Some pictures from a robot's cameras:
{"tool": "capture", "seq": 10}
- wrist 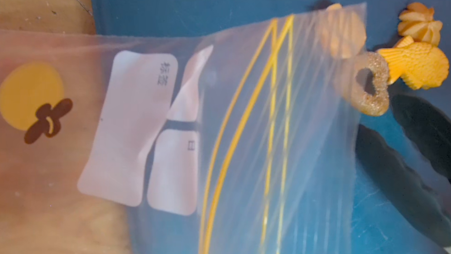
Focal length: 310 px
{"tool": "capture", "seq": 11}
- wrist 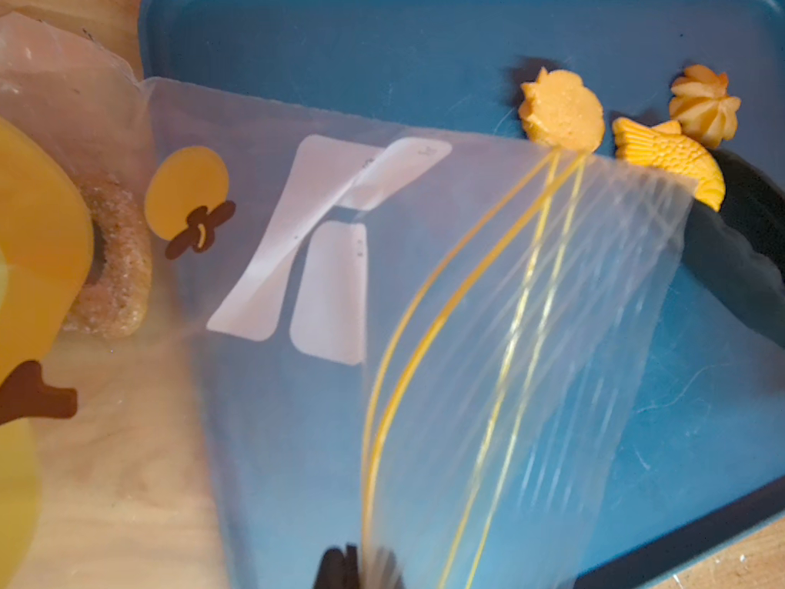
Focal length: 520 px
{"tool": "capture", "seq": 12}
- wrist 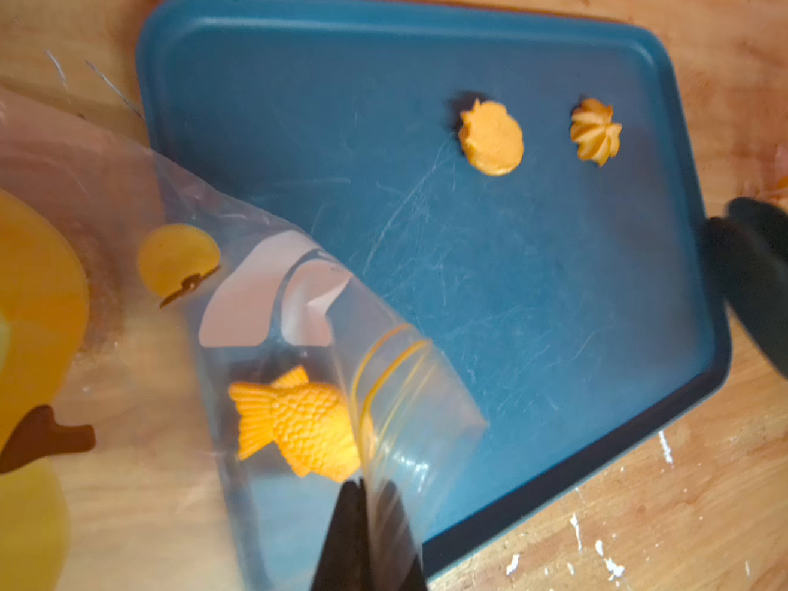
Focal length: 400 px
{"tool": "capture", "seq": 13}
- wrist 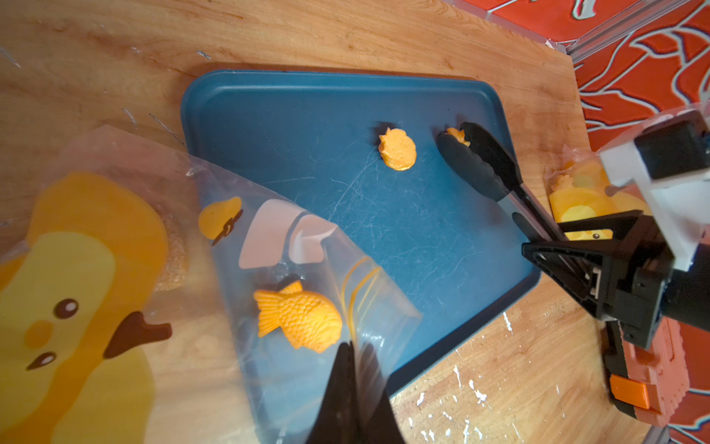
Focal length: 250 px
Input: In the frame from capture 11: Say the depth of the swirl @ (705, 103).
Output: around 267 mm
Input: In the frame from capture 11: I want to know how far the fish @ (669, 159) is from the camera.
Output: around 253 mm
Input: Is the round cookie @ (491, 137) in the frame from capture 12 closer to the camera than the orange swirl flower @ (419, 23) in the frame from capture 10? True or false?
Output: true
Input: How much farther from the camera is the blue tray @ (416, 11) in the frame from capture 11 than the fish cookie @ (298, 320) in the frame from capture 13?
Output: 65 mm
